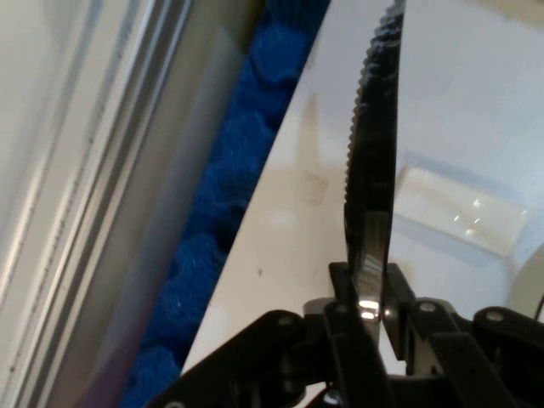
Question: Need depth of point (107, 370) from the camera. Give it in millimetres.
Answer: 622

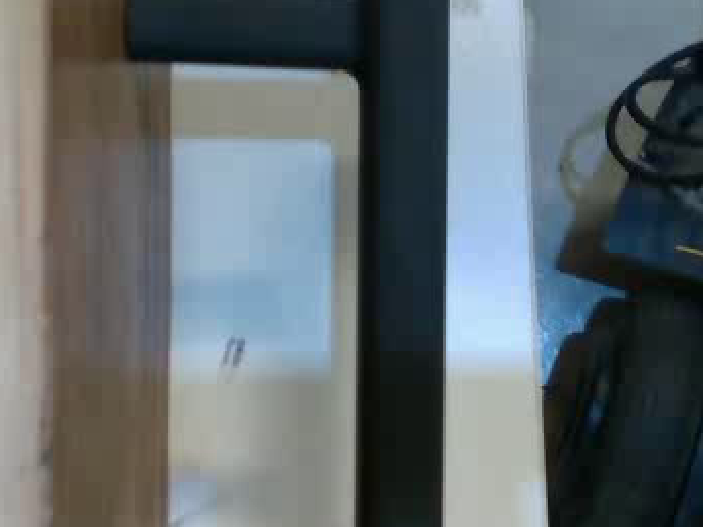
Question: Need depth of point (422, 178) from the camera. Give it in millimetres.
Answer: 237

